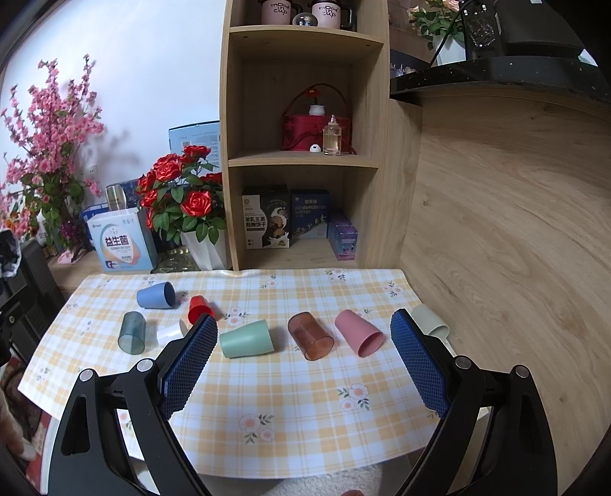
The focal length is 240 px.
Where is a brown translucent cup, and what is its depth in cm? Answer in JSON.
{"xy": [310, 335], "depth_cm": 45.6}
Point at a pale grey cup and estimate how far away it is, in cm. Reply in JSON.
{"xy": [430, 319], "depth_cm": 48.5}
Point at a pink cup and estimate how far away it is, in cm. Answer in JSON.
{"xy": [359, 333], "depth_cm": 46.6}
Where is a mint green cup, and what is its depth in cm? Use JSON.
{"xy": [246, 338], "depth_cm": 44.9}
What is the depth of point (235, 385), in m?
0.407
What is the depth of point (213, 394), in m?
0.381
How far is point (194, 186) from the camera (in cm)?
57.1
